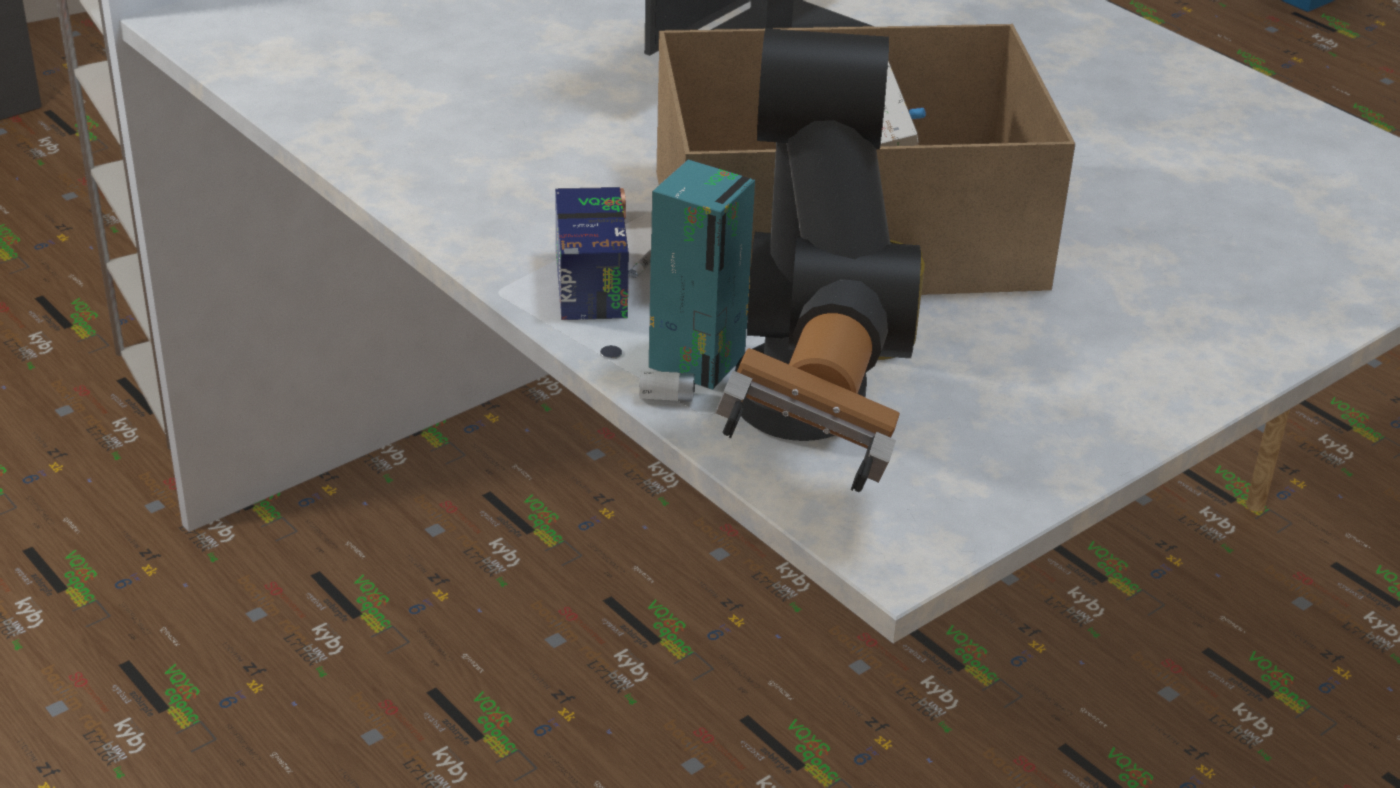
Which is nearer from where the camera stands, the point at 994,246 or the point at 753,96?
the point at 994,246

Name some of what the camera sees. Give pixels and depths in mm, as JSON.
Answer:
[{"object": "coin", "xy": [611, 352], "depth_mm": 1952}]

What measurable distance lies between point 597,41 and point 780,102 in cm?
89.2

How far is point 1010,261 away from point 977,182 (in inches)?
4.06

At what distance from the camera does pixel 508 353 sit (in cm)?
323.1

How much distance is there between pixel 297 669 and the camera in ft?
9.023

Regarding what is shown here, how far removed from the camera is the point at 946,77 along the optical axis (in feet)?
7.221

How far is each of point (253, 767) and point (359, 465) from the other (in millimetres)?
627

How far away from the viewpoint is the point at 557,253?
2039 mm

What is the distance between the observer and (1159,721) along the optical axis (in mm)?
2724

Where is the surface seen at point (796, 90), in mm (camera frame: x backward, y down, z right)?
(-1632, -243, 77)

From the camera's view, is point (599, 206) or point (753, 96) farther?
point (753, 96)

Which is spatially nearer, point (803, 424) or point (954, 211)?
point (803, 424)

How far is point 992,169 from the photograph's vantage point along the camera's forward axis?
1975mm

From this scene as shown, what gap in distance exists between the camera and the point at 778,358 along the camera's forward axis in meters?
1.837

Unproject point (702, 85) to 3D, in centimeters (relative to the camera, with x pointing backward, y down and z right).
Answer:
(-217.4, -33.0, 0.3)

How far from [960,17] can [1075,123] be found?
0.951 ft

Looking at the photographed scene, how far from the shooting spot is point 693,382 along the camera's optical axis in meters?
1.881
